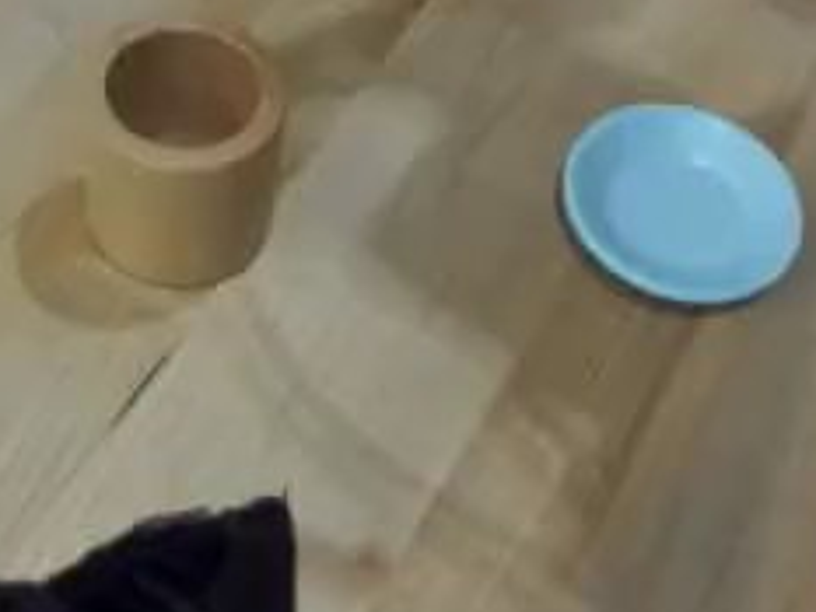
Does a 3 cm opening suffice to grasp the light blue plate across its width? Write 1 for yes and 0 for no.

0

From this vantage point, how far off is the light blue plate? Answer in a sentence.

The image puts the light blue plate at a depth of 42.4 cm.

